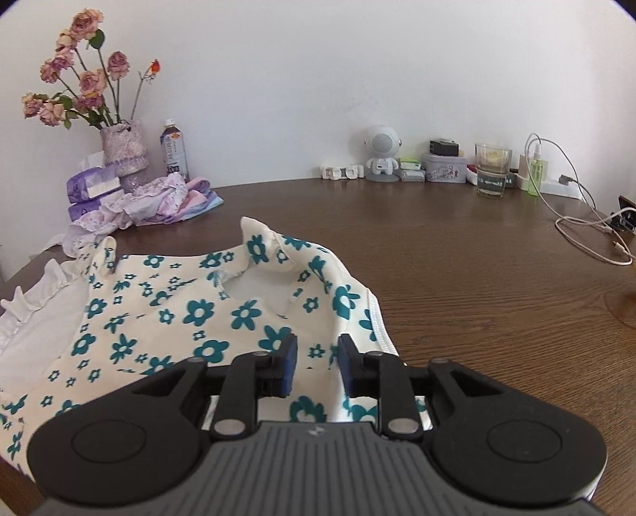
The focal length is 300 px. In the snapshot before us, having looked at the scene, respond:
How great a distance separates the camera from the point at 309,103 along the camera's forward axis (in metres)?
0.649

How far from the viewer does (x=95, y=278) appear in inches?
12.44

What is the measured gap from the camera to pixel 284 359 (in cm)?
9.9

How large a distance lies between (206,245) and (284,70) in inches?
19.63

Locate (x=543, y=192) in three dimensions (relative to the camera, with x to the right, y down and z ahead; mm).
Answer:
(557, -188, 561)

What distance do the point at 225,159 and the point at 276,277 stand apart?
57.5cm

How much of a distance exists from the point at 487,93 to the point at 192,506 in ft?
2.873

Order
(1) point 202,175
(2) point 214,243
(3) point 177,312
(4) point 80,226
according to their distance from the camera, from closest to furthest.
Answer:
(3) point 177,312 → (2) point 214,243 → (4) point 80,226 → (1) point 202,175

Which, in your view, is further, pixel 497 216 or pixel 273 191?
pixel 273 191

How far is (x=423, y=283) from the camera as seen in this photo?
0.290 meters

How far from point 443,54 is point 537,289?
63.4cm

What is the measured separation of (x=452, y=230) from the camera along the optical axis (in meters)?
0.403

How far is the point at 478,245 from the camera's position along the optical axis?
355 mm

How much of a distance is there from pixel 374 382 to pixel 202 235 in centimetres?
42.3

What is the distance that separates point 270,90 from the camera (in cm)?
63.4

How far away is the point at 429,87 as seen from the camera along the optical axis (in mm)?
600

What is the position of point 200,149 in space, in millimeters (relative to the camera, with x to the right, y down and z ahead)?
(-319, -323, 714)

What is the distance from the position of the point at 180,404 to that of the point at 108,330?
0.835 feet

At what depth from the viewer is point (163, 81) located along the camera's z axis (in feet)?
2.016

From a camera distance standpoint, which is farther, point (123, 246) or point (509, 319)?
point (123, 246)

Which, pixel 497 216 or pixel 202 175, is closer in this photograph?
pixel 497 216

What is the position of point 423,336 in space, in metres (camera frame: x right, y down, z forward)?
(0.085, 0.055, 0.224)

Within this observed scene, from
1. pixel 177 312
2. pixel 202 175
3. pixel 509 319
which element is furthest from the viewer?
pixel 202 175
